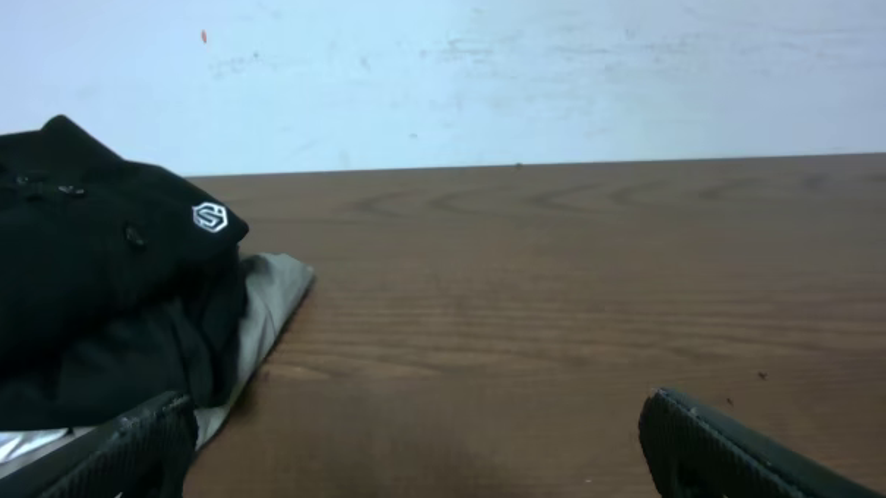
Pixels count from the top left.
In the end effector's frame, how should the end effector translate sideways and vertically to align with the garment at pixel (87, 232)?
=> left by 16 centimeters, down by 2 centimeters
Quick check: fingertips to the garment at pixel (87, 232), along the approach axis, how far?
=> 14 centimeters
